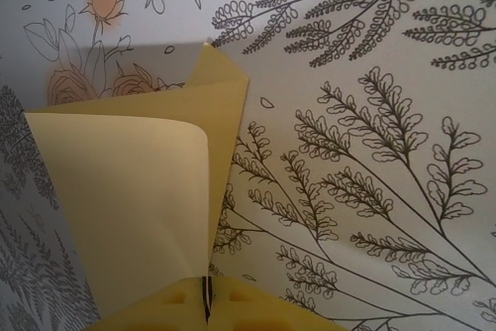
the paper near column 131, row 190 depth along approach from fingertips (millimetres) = 54
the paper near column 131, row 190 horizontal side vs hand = left
